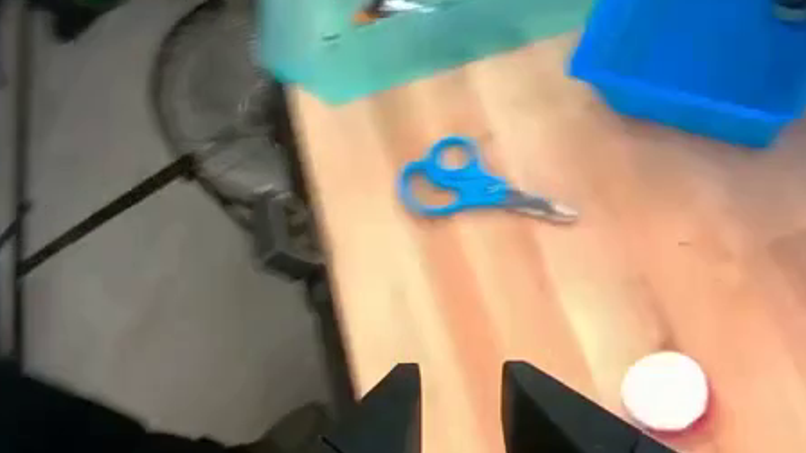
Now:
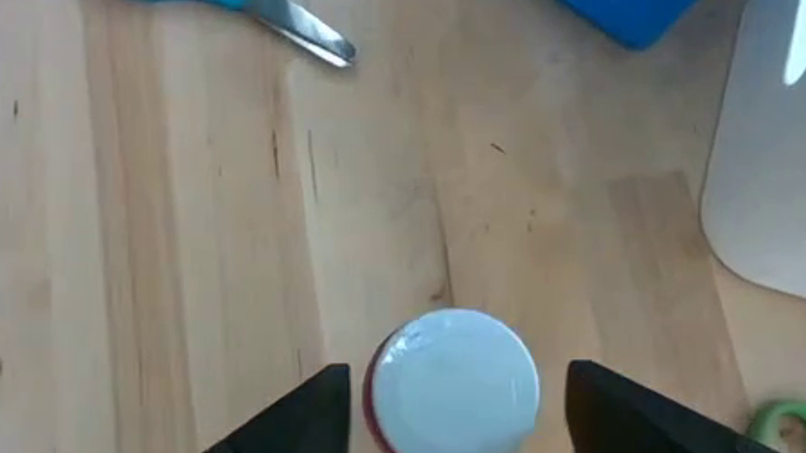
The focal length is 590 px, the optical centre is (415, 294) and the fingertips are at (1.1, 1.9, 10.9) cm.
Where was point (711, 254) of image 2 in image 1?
out of view
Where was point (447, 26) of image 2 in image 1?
[627, 174]
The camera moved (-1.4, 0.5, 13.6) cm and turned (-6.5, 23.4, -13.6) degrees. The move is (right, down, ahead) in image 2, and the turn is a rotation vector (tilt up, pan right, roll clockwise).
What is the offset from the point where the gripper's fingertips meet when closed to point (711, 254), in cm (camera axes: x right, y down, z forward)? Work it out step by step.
In image 1: out of view, so can't triangulate
Estimated depth ≈ 20.1 cm
Right of the camera = (x - centre x) × depth / focal length = (711 - 415) × 20.1 / 590 = 10.1 cm
Down from the camera = (y - centre y) × depth / focal length = (254 - 294) × 20.1 / 590 = -1.4 cm
Offset = (right, down, depth) - fingertips = (10.1, -1.4, 20.1) - (1.1, 1.9, 10.9) = (9.0, -3.3, 9.2) cm
Between the fingers? no
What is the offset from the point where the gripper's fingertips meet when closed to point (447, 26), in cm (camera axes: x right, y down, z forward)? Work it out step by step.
In image 1: (627, 174)
Lens distortion: small
Corrected for the turn = (627, 174) rotated by (6.5, -23.4, 13.6) degrees = (410, 136)
Shift in y = 136 - 26 = 110 px
Pixels from centre = 136 - 294 = -158 px
Depth = (focal length × move down - pixels from centre × move ahead) / shift = (590 × 0.5 - (-158) × 13.6) / 110 = (295 - (-2148.8)) / 110 = 2443.8 / 110 = 22.2 cm
Right of the camera = (x - centre x) × depth / focal length = (447 - 415) × 22.2 / 590 = 1.2 cm
Down from the camera = (y - centre y) × depth / focal length = (26 - 294) × 22.2 / 590 = -10.1 cm
Offset = (right, down, depth) - fingertips = (1.2, -10.1, 22.2) - (1.1, 1.9, 10.9) = (0.1, -12.0, 11.3) cm
Between the fingers? no
